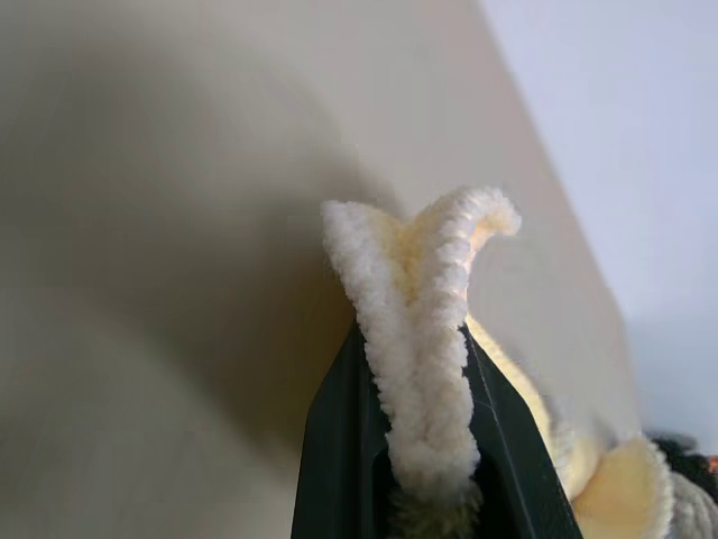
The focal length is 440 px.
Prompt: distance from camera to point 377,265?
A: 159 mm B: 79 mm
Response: B: 79 mm

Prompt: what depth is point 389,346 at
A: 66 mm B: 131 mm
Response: A: 66 mm

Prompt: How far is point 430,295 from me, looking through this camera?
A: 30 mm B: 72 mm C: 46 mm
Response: B: 72 mm

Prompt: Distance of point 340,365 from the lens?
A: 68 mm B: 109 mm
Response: A: 68 mm

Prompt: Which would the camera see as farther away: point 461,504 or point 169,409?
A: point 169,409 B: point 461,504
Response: A: point 169,409

